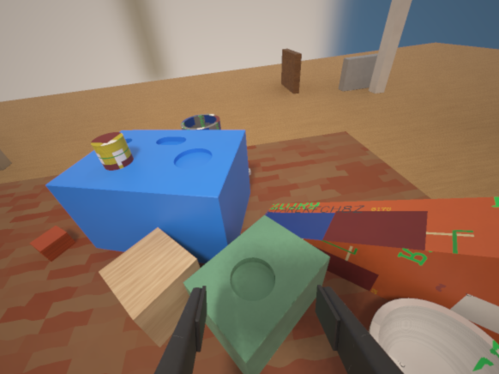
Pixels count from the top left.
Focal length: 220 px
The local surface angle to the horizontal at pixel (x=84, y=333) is 0 deg.
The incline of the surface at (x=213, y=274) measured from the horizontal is 0 deg.
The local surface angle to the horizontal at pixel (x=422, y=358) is 0 deg.
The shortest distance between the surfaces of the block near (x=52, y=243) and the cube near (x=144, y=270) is 3.8 in.
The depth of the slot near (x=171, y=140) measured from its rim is 0.2 in.
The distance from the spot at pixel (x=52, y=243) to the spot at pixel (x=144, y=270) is 4.9 in.
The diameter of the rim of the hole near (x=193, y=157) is 1.2 in.
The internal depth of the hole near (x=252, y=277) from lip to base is 0.2 in.
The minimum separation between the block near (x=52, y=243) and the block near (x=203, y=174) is 1.0 in.
